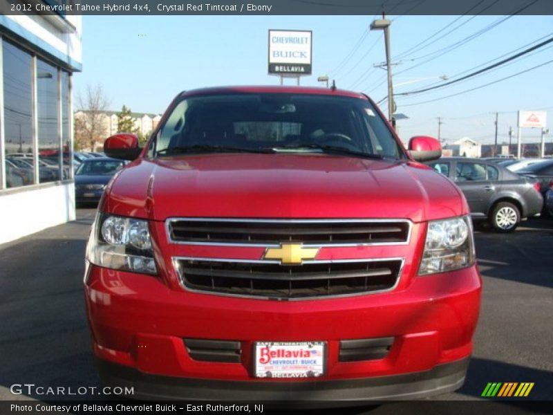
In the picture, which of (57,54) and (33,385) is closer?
(33,385)

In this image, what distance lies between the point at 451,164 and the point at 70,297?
9010 mm

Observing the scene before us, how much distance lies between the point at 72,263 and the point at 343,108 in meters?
4.85

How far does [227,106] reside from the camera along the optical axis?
15.1 ft

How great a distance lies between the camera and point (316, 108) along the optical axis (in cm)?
468

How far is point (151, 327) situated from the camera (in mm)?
2688

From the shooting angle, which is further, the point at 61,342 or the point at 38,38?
the point at 38,38

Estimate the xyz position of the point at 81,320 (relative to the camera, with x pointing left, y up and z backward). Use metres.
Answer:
(1.69, -0.98, -5.22)

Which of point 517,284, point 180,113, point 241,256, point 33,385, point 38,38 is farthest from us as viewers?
point 38,38

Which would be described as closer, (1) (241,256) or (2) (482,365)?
(1) (241,256)

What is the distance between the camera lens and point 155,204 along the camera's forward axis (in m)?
2.86

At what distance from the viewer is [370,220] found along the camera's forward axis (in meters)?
2.80

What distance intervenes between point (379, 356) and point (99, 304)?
1.32 metres

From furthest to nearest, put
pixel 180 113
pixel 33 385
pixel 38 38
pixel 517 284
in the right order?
pixel 38 38 > pixel 517 284 > pixel 180 113 > pixel 33 385

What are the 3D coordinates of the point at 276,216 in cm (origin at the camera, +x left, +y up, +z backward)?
(0, -4, -274)

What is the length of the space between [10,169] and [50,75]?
10.8 ft

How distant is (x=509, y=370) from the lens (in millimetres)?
4105

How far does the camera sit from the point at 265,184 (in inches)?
117

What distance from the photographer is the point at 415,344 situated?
108 inches

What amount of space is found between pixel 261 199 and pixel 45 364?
2337mm

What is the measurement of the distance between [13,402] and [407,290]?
240 cm

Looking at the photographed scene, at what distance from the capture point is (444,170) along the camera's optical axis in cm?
1265

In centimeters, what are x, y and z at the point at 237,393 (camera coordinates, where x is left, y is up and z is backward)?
(18, -84, -270)
